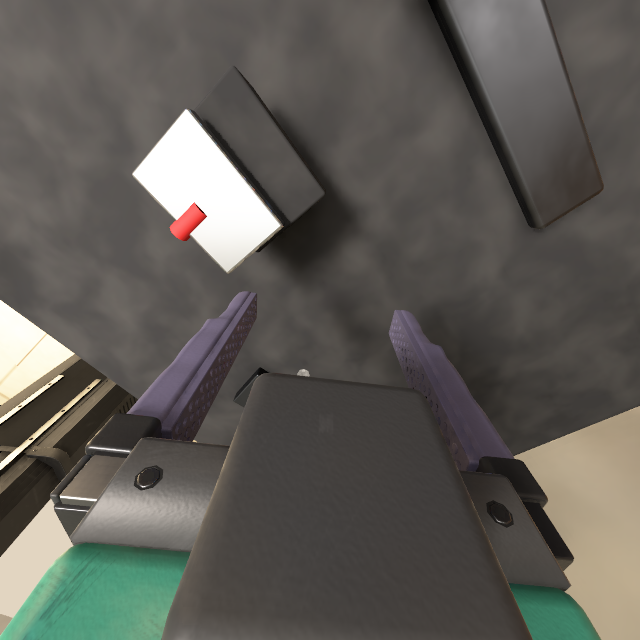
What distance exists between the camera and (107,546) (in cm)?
4.3

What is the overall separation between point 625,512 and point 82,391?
4.540ft

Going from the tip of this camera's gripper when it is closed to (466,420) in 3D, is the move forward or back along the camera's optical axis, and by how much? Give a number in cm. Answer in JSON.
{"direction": "back", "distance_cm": 7.9}

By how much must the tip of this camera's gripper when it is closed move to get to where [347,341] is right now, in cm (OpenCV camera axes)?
(2.6, 2.6, 12.2)

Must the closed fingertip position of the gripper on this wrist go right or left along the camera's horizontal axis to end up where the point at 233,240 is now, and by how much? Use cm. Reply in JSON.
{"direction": "left", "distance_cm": 5.6}

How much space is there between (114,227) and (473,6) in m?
0.300

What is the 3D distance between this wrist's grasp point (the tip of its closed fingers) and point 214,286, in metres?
0.145

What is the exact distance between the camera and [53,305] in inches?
11.07

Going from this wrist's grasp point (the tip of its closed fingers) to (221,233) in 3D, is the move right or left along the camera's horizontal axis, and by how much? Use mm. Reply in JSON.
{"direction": "left", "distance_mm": 63}

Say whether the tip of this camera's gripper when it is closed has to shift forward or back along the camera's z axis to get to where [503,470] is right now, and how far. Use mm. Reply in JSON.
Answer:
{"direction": "back", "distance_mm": 95}

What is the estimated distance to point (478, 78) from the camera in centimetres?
18.2

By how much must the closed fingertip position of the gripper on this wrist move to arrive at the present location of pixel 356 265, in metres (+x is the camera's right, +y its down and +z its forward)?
(0.030, -0.045, 0.085)

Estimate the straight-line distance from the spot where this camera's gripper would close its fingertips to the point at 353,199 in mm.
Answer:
115

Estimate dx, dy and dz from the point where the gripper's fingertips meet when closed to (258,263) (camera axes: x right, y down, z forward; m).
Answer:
(-0.059, -0.048, 0.087)

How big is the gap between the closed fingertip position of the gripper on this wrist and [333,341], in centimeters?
12.6

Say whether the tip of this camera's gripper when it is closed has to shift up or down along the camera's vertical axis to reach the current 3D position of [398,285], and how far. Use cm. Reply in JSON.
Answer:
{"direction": "up", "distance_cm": 2.8}

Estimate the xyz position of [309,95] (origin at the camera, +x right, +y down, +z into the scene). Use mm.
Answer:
(-7, -159, 199)

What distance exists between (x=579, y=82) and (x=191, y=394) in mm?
303

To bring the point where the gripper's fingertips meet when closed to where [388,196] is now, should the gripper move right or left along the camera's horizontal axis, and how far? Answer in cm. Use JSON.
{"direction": "right", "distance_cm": 5.3}

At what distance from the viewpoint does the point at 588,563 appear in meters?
0.754
